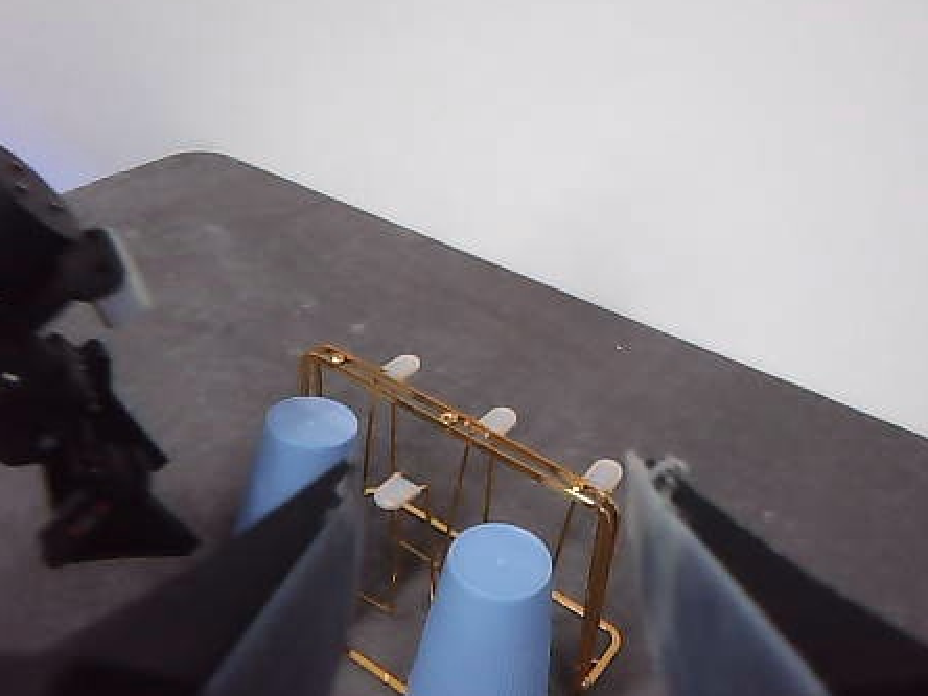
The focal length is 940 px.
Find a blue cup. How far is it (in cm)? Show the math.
Position in the image: (481, 661)
Endpoints: (422, 635), (547, 642)
Size in the image = √((547 - 422)² + (642 - 635)²) = 125 px
Real size ≈ 6.8 cm
Depth = focal length · real size / size in the image = 940 · 6.8 / 125 = 51.1 cm
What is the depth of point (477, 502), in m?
0.73
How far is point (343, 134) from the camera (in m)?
1.06
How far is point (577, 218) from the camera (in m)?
0.96
